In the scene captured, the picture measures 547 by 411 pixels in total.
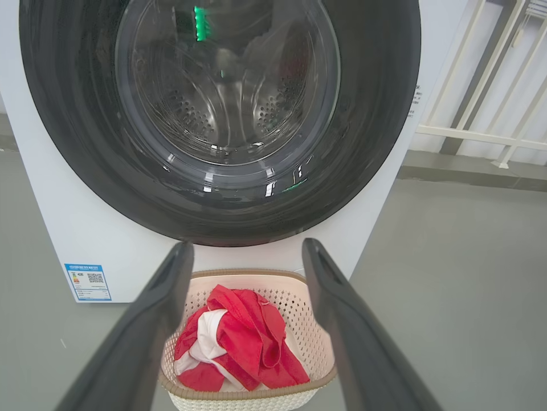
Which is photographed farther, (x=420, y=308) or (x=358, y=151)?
(x=420, y=308)

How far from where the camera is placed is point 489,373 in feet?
2.135

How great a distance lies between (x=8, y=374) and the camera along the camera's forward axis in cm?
41.1

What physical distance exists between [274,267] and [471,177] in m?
1.532

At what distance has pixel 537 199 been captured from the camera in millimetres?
1600

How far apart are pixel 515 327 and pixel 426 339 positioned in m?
0.351

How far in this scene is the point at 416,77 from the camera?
0.398 metres

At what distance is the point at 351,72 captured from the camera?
0.404 meters

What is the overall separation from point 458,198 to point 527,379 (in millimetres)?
990

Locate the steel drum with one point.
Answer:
(223, 115)

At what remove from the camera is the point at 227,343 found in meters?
0.466

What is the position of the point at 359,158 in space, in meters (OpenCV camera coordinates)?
(0.140, -0.075, 0.461)

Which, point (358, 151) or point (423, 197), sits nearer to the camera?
point (358, 151)

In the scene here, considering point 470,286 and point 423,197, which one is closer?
point 470,286

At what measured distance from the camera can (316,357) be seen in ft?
1.659

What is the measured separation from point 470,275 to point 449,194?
63.9 cm

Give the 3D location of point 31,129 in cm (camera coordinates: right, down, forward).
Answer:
(-33.2, -10.6, 35.3)

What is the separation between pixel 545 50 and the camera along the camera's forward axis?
4.291 feet
